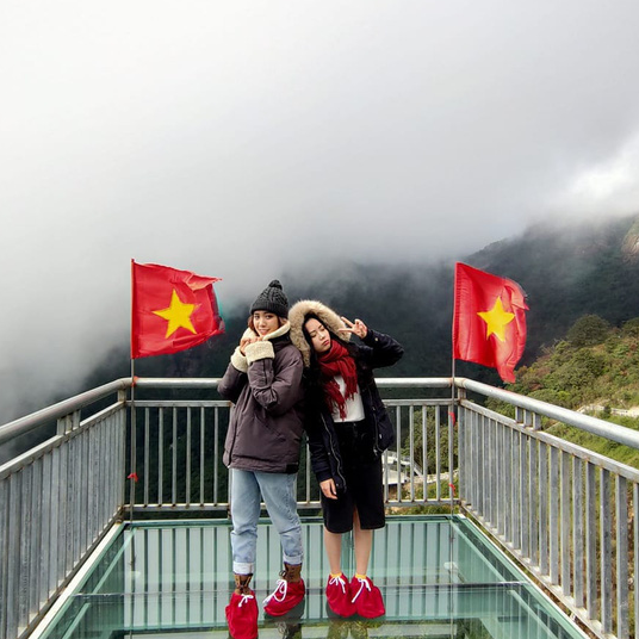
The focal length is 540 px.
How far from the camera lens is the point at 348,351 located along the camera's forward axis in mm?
2620

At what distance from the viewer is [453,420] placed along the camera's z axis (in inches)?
161

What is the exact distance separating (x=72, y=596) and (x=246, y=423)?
1.31 meters

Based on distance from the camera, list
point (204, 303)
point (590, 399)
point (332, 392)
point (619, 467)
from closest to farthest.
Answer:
point (619, 467), point (332, 392), point (204, 303), point (590, 399)

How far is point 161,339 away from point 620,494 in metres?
3.21

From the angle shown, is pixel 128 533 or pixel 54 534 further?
pixel 128 533

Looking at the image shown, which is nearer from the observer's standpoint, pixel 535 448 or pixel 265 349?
pixel 265 349

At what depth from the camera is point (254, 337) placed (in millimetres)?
2501

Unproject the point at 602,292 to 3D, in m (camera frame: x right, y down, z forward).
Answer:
(33.85, -3.17, 65.36)

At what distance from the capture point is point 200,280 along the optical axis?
433 centimetres

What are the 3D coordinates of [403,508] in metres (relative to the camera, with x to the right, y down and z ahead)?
(0.68, 1.53, 4.41)

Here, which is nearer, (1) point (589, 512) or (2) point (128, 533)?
(1) point (589, 512)

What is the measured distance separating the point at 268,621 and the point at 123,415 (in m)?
2.00

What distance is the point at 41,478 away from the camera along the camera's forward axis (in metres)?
2.49

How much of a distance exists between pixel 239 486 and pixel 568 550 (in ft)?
5.28

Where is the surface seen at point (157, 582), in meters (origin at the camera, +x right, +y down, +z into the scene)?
(-0.92, 1.50, 3.10)

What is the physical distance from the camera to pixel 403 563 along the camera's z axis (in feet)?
10.8

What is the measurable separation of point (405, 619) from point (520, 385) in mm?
45027

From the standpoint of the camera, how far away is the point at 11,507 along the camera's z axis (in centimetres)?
216

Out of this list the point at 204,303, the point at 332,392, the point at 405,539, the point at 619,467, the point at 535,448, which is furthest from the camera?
the point at 204,303

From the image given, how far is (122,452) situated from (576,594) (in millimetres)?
2887

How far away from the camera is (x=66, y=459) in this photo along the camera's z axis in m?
2.80

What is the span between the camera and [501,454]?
11.4 feet
